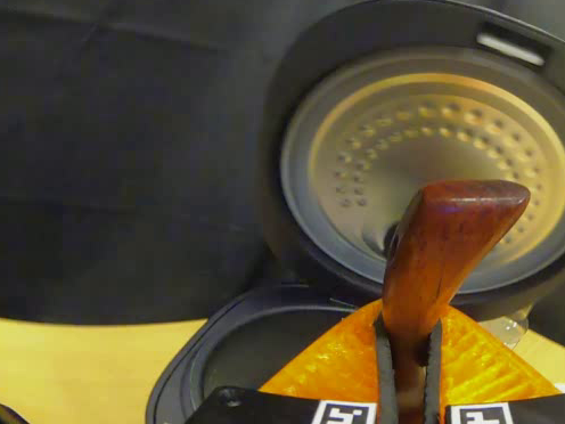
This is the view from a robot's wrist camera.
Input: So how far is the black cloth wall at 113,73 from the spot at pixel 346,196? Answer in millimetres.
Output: approx. 571 millimetres
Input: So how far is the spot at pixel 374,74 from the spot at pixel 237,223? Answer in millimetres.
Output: approx. 724 millimetres
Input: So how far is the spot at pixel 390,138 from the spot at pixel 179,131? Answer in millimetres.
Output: approx. 595 millimetres
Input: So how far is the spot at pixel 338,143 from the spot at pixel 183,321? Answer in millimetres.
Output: approx. 859 millimetres
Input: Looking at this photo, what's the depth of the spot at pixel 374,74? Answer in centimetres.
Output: approx. 13.6 centimetres
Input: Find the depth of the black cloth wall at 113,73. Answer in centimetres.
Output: approx. 56.9 centimetres
